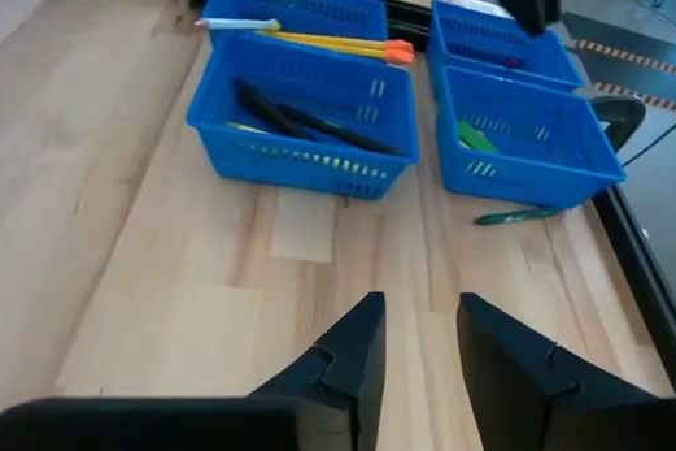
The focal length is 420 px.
Q: What's the distance from the claw tips to the black rail at (649, 260)? Roughly is fine.
A: approx. 13 in
